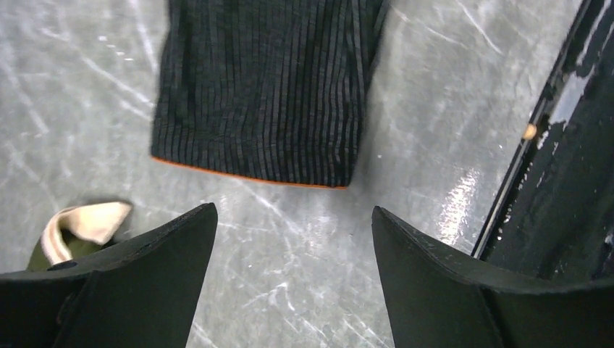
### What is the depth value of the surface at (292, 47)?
I'd estimate 208 mm.

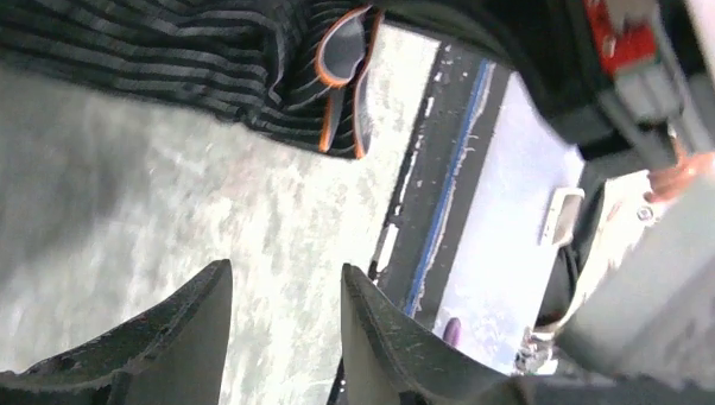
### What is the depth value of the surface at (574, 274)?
I'd estimate 1007 mm.

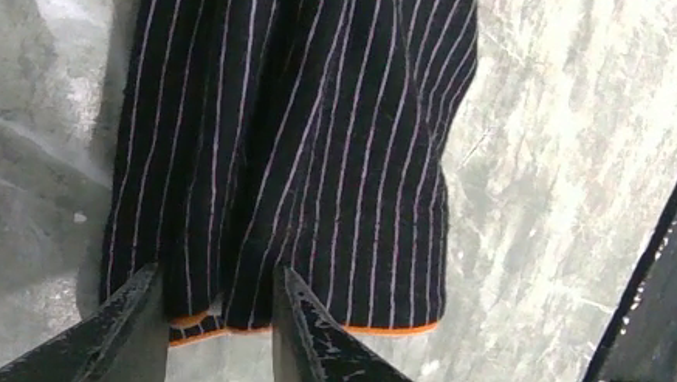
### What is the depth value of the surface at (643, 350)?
I'd estimate 332 mm.

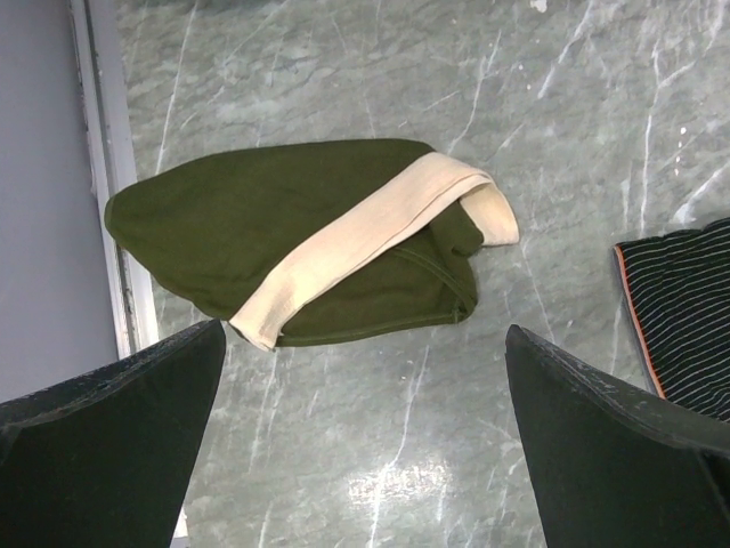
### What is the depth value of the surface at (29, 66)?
I'd estimate 384 mm.

